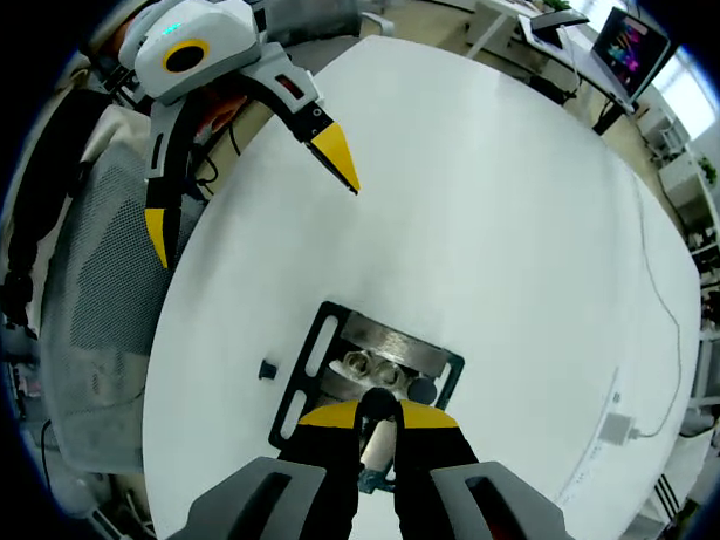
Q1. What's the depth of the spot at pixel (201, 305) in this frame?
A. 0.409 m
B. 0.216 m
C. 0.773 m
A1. B

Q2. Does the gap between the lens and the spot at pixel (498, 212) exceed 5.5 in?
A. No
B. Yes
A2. B

